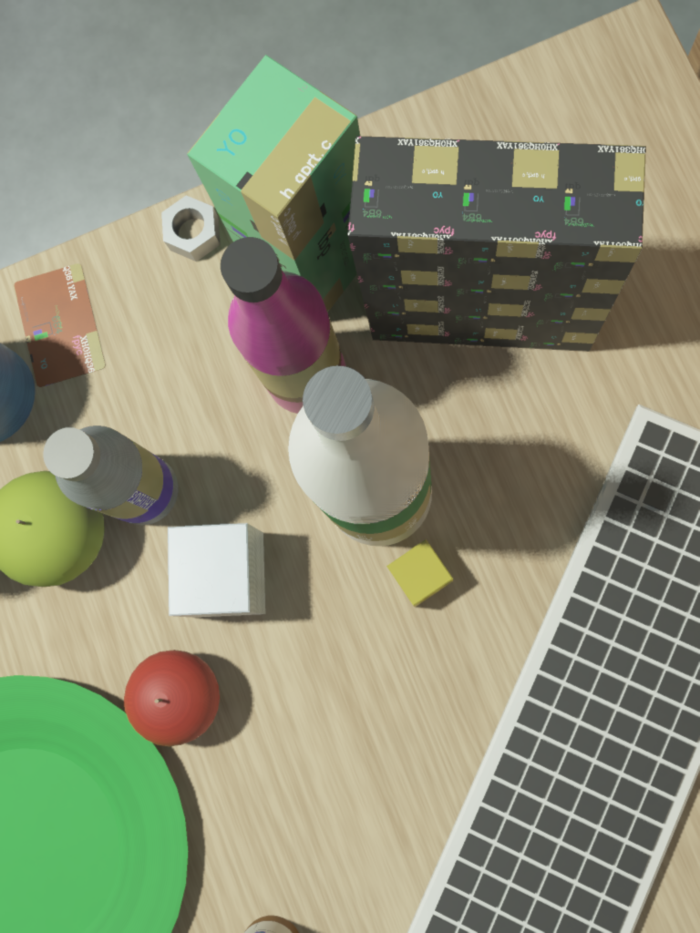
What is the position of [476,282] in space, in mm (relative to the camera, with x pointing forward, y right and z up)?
(627, 75, 110)

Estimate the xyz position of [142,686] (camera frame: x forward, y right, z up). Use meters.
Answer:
(0.687, -0.136, -0.144)

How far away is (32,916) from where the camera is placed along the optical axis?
720 millimetres

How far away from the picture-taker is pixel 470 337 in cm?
74.1

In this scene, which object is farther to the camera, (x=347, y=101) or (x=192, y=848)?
(x=347, y=101)

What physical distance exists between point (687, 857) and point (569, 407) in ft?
1.026

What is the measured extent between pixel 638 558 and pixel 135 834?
391 mm

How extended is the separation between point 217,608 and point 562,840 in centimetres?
27.2

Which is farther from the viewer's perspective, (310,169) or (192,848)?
(192,848)

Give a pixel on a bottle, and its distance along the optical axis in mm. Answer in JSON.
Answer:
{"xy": [111, 474], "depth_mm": 639}

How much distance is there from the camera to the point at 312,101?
586 mm

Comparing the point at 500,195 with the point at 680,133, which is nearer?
the point at 500,195

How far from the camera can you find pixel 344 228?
0.685 metres

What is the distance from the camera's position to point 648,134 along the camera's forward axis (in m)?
0.776

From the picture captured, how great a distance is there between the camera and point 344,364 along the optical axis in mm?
757

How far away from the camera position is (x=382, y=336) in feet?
2.483

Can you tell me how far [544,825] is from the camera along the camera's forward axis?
68.8cm

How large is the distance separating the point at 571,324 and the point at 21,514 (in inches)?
15.15
